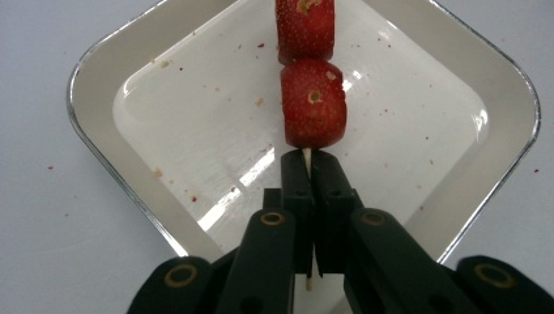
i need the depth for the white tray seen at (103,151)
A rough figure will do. 10 centimetres.
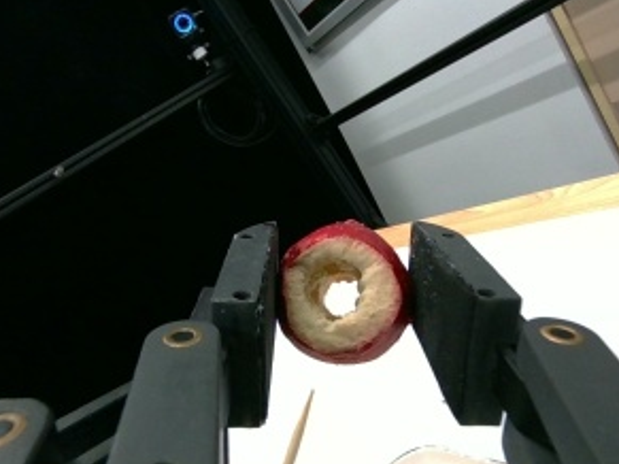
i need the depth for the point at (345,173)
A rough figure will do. 163 centimetres.
